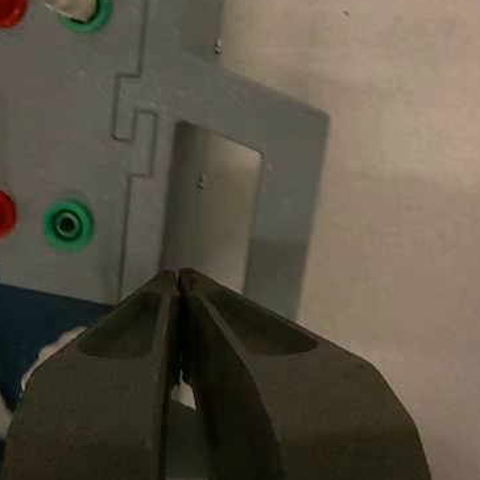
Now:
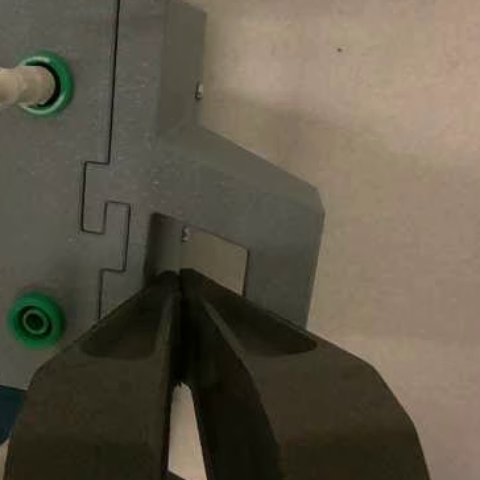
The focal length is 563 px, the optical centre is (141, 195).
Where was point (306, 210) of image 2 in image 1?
[313, 115]
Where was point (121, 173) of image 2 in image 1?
[151, 85]
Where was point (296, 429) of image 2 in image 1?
on the gripper
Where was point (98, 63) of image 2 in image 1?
out of view
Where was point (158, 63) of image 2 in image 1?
out of view
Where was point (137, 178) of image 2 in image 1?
[164, 89]
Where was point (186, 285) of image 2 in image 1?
on the gripper
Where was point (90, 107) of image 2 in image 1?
[125, 25]
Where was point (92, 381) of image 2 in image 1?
on the gripper
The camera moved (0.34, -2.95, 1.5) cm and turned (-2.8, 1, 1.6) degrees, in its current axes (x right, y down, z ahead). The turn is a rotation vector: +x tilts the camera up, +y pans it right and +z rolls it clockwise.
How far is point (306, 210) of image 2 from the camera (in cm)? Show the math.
In image 1: (313, 115)
Lens distortion: small
With the camera's turn undone = (313, 115) rotated by (2.8, -1, -1.6) degrees = (301, 83)
Disparity in y = 83 - 210 = -127 px
Pixels from centre = 83 - 195 = -112 px
Depth = (focal length * move down - pixels from centre * move ahead) / disparity = (563 * (-2.95) - (-112) * 1.5) / (-127) = (-1660.85 - (-168)) / (-127) = -1492.85 / (-127) = 11.8 cm
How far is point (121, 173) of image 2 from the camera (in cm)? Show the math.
In image 1: (151, 85)
Lens distortion: small
With the camera's turn undone = (151, 85) rotated by (2.8, -1, -1.6) degrees = (138, 56)
Disparity in y = 56 - 173 = -117 px
Pixels from centre = 56 - 195 = -139 px
Depth = (focal length * move down - pixels from centre * move ahead) / disparity = (563 * (-2.95) - (-139) * 1.5) / (-117) = (-1660.85 - (-208.5)) / (-117) = -1452.35 / (-117) = 12.4 cm
